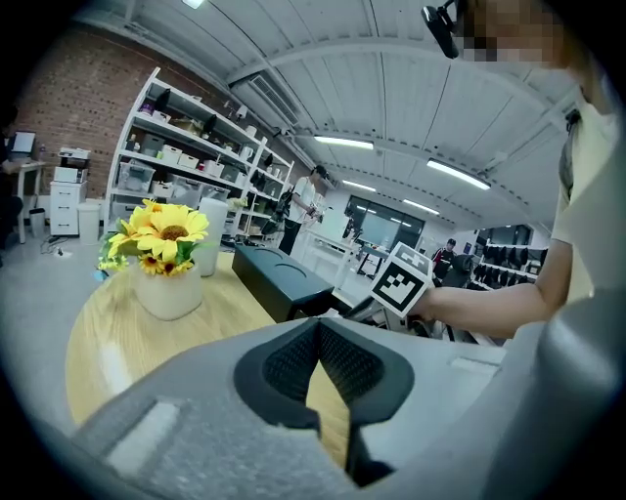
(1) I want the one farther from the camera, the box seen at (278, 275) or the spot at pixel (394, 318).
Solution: The box seen at (278, 275) is deeper.
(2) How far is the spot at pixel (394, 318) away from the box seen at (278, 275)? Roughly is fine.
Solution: Looks like 0.2 metres.
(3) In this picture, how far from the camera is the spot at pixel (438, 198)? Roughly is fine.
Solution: 3.7 metres or so.
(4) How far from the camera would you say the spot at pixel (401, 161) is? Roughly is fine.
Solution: About 2.9 metres.
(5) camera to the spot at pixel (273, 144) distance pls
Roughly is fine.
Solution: 3.1 metres, roughly.
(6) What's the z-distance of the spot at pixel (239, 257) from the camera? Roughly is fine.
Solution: It's about 0.4 metres away.
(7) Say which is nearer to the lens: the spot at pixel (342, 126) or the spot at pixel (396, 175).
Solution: the spot at pixel (342, 126)
